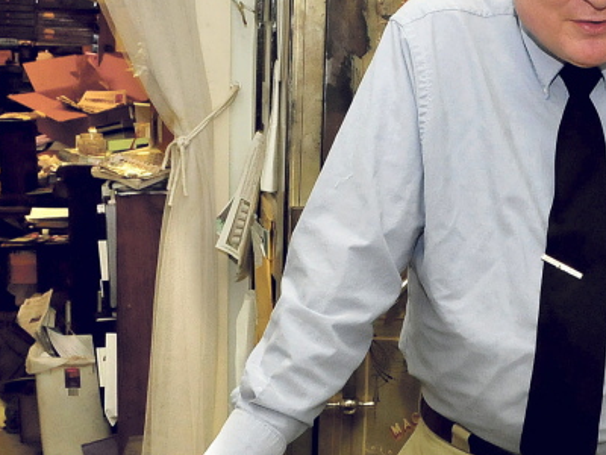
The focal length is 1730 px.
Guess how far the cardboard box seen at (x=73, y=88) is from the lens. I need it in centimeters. 400
